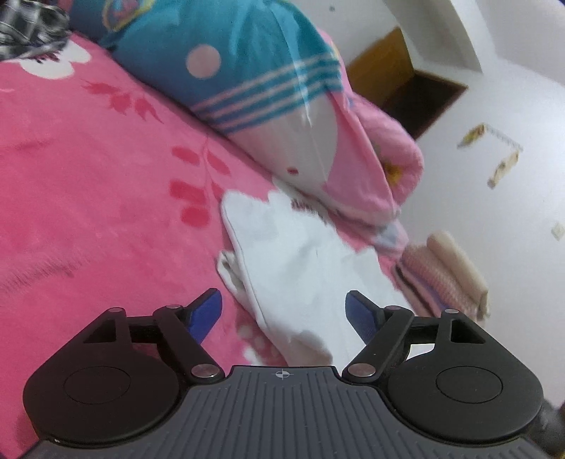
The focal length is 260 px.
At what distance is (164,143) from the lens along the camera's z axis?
282 millimetres

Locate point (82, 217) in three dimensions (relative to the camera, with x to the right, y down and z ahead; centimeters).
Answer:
(-12.0, -0.9, 12.5)

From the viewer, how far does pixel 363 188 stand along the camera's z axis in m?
0.53

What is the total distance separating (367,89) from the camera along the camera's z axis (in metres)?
2.20

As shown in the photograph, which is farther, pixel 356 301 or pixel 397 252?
pixel 397 252

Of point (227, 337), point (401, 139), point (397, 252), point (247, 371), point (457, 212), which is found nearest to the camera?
point (247, 371)

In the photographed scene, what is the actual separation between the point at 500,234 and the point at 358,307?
1678mm

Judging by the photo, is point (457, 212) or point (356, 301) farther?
point (457, 212)

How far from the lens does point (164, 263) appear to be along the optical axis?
0.16m

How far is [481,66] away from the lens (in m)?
1.56

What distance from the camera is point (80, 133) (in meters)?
0.17

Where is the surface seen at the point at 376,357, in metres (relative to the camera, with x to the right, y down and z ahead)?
(0.026, 0.035, 0.066)

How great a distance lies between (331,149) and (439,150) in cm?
179.5

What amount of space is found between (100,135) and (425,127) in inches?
94.71

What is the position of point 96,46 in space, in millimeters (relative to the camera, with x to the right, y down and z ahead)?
(-354, -352, 307)

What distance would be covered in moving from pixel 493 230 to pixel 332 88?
4.884ft

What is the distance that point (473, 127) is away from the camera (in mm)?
1564

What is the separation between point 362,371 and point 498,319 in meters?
1.59

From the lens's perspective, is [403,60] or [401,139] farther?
[403,60]

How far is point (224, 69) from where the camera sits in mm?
348

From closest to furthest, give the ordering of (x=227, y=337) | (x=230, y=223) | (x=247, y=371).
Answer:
(x=247, y=371) → (x=227, y=337) → (x=230, y=223)

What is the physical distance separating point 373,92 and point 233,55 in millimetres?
2426

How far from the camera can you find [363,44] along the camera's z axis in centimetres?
200.7
